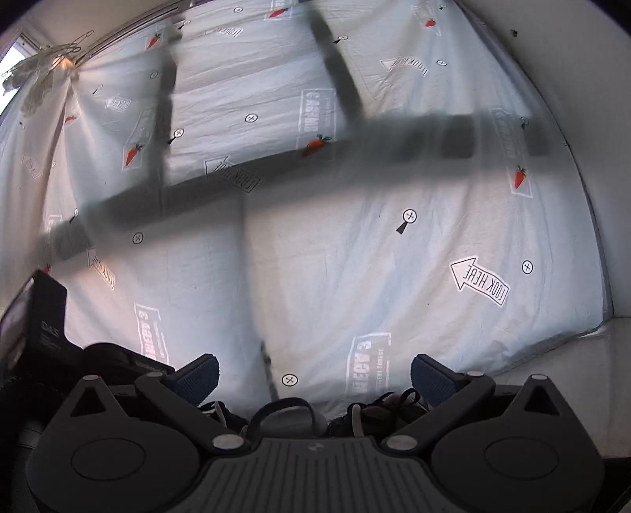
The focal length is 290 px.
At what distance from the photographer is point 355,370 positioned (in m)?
0.540

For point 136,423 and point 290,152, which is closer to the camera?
point 136,423

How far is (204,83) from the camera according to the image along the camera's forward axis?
608 millimetres

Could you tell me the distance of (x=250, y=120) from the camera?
23.00 inches

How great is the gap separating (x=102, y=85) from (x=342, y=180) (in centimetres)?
98.8

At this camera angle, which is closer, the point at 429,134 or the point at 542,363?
the point at 542,363

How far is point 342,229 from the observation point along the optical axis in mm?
523

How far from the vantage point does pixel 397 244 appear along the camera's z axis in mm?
520

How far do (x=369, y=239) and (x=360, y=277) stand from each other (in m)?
0.071

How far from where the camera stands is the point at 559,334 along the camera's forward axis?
0.482 metres

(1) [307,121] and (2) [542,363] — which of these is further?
(1) [307,121]

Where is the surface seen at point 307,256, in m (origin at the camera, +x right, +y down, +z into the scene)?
(-0.015, -0.055, 0.524)

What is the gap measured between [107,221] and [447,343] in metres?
0.802

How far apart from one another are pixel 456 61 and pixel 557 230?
512 mm

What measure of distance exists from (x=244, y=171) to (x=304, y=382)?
436mm

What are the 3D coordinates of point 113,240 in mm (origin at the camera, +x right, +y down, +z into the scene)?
(-472, -108, 567)

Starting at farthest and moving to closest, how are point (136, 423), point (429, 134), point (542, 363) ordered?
point (429, 134)
point (542, 363)
point (136, 423)

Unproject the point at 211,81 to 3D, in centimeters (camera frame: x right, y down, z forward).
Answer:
(-27.6, -54.7, 60.7)

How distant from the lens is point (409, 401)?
24.5cm

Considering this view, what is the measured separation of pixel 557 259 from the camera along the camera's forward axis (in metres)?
0.489

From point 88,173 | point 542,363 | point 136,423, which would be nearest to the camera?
point 136,423

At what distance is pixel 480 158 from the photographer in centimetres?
51.1

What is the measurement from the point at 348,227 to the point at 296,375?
0.942ft
